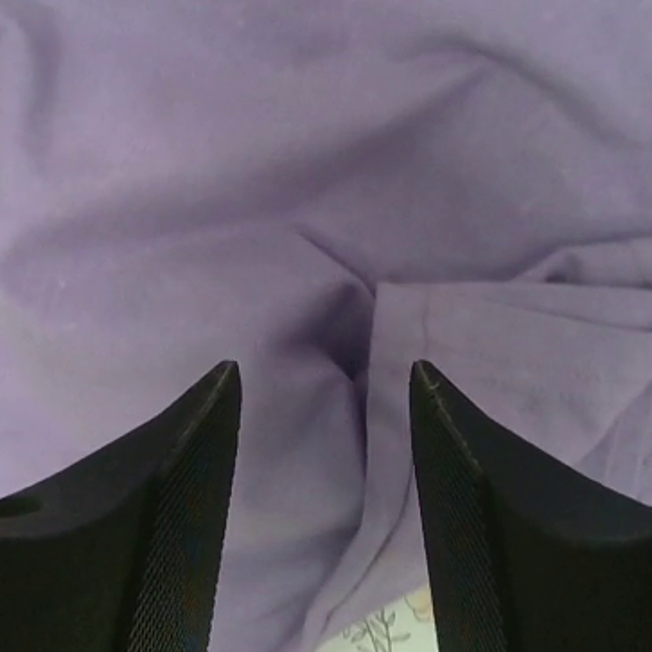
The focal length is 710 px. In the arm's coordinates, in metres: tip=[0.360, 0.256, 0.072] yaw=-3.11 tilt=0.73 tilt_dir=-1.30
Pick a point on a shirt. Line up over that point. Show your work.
Shirt: at (376, 315)
Where the gripper would land: (361, 328)
Gap right in the image ≈ 0.004 m
Gap up in the image ≈ 0.005 m
Image right, in the arm's axes = (cos(yaw), sin(yaw)) = (cos(-3.11), sin(-3.11)) = (-1.000, -0.032)
Image up, in the arm's axes = (-sin(yaw), cos(yaw)) = (0.032, -1.000)
Move = gap right · image right + gap up · image up = 0.004 · (-1.000, -0.032) + 0.005 · (0.032, -1.000) = (-0.004, -0.005) m
Goal = tip + move = (0.360, 0.256) + (-0.004, -0.005) = (0.356, 0.251) m
Length of the move = √((-0.004)² + (-0.005)²) = 0.006 m
Lined up before the move (within 0.02 m)? 0.006 < 0.02, so yes
